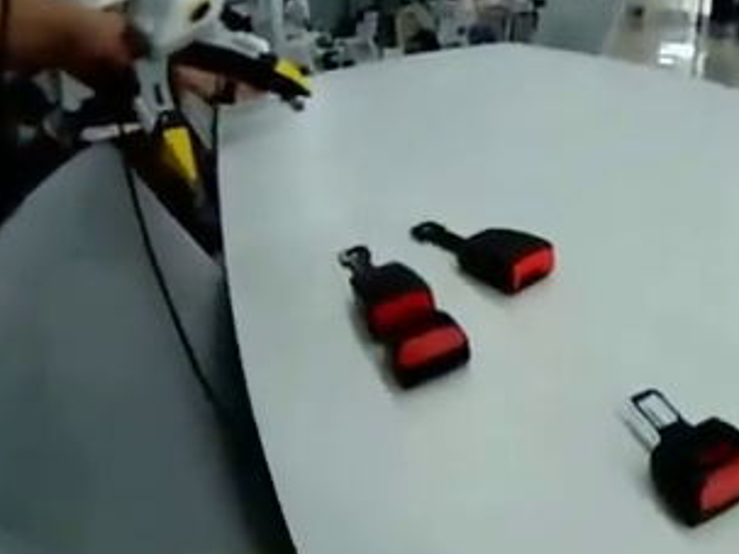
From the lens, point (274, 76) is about 439 mm away.
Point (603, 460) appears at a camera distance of 243 mm.
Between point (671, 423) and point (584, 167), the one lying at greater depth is point (584, 167).
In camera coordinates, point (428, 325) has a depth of 330 mm.
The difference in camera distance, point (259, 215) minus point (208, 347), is 210 mm.
